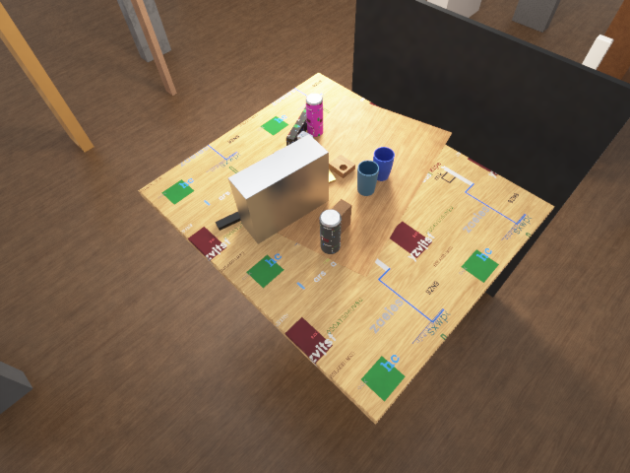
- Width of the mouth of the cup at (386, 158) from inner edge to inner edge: 5 centimeters
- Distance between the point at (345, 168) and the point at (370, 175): 15 centimeters
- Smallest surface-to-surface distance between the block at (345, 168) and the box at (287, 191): 8 centimeters
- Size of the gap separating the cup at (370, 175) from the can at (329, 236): 17 centimeters
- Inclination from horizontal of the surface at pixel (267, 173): 0°
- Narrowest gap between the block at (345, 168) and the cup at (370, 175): 5 centimeters
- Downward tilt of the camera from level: 56°
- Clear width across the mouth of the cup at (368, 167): 5 centimeters
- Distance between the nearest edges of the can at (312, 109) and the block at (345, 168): 12 centimeters
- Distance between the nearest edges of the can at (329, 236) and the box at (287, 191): 10 centimeters
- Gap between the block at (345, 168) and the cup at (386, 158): 5 centimeters
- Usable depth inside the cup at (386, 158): 8 centimeters
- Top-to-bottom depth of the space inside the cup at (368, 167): 9 centimeters
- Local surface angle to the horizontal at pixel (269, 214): 90°
